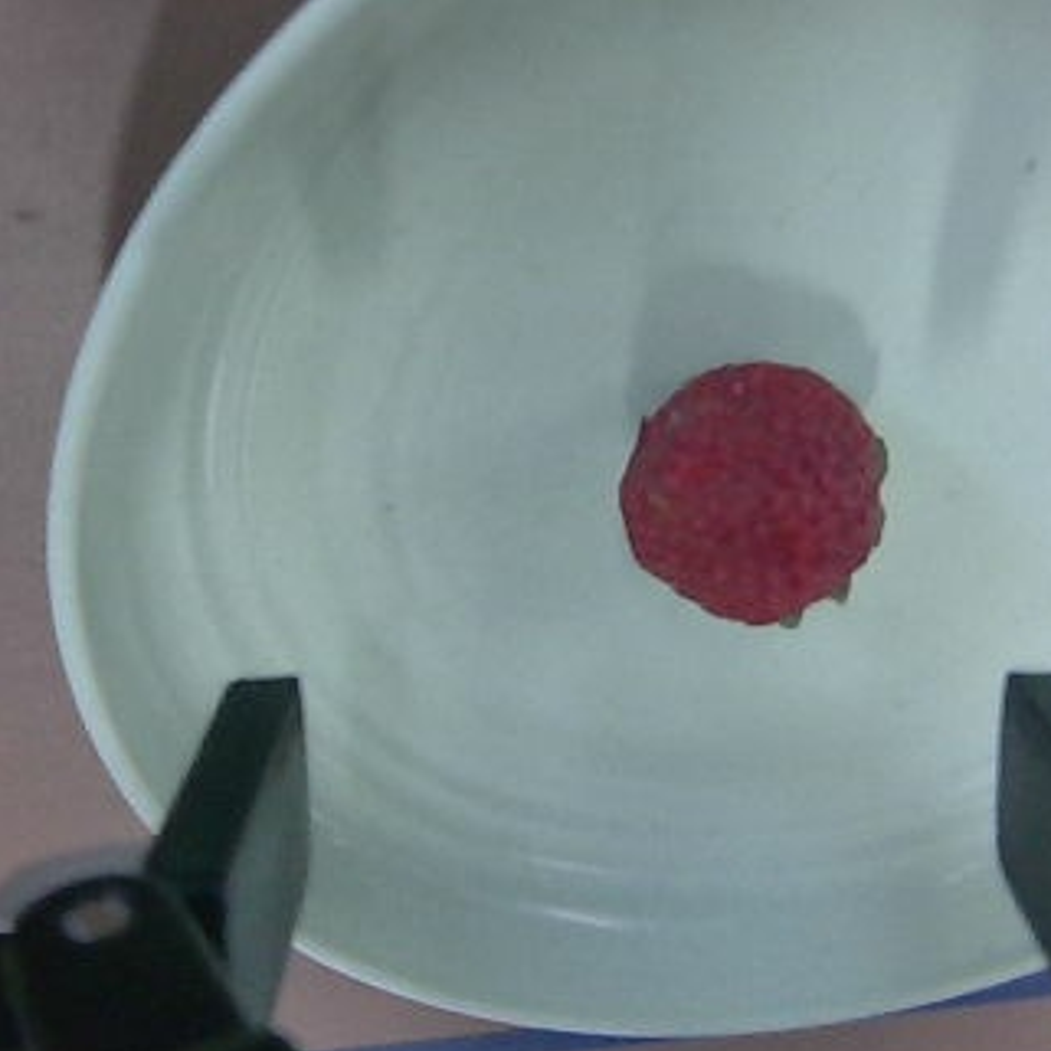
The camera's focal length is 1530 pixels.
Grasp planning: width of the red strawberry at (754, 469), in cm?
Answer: Something like 3.4 centimeters.
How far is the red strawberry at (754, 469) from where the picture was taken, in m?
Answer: It's roughly 0.189 meters from the lens.
